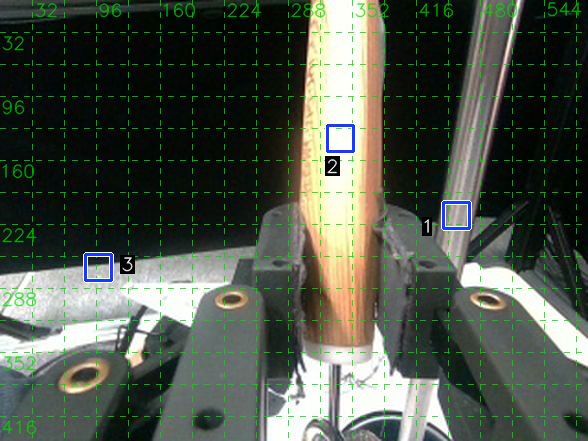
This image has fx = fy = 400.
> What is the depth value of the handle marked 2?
9.7 cm
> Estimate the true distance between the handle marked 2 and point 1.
13.0 cm
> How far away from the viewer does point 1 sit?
20.4 cm
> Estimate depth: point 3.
166.6 cm
